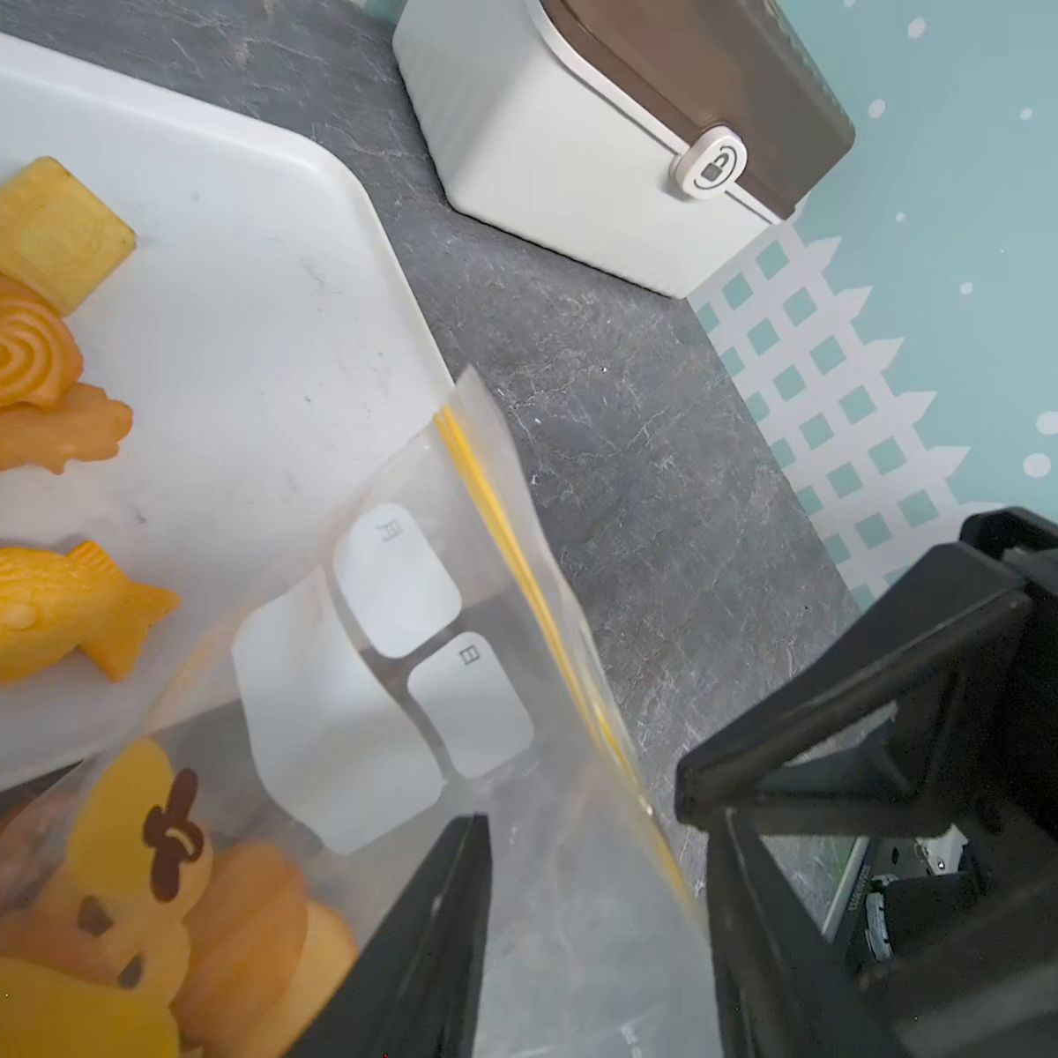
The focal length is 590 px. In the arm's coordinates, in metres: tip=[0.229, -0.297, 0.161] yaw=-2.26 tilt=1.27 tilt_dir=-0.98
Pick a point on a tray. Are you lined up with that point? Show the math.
Tray: pixel (259, 339)
Going straight down, the gripper lands at: (266, 937)
Gap right in the picture ≈ -0.075 m
Gap up in the picture ≈ 0.208 m
Picture right, in the arm's axes = (cos(yaw), sin(yaw)) = (cos(-2.26), sin(-2.26)) = (-0.636, -0.772)
Picture up, in the arm's axes = (-sin(yaw), cos(yaw)) = (0.772, -0.636)
Move = gap right × picture right + gap up × picture up = -0.075 × (-0.636, -0.772) + 0.208 × (0.772, -0.636) = (0.208, -0.074) m
Goal = tip + move = (0.229, -0.297) + (0.208, -0.074) = (0.437, -0.371) m
Distance to move = √(0.208² + (-0.074)²) = 0.221 m
Lined up (within 0.02 m)? 0.221 ≥ 0.02, so no
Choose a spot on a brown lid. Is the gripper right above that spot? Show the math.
Brown lid: pixel (711, 63)
Going straight down, the gripper lands at: (266, 937)
Gap right in the picture ≈ 0.071 m
Gap up in the picture ≈ 0.442 m
Picture right, in the arm's axes = (cos(yaw), sin(yaw)) = (cos(-2.26), sin(-2.26)) = (-0.636, -0.772)
Picture up, in the arm's axes = (-sin(yaw), cos(yaw)) = (0.772, -0.636)
Move = gap right × picture right + gap up × picture up = 0.071 × (-0.636, -0.772) + 0.442 × (0.772, -0.636) = (0.296, -0.336) m
Goal = tip + move = (0.229, -0.297) + (0.296, -0.336) = (0.525, -0.633) m
Distance to move = √(0.296² + (-0.336)²) = 0.448 m
Lined up (within 0.02 m)? 0.448 ≥ 0.02, so no
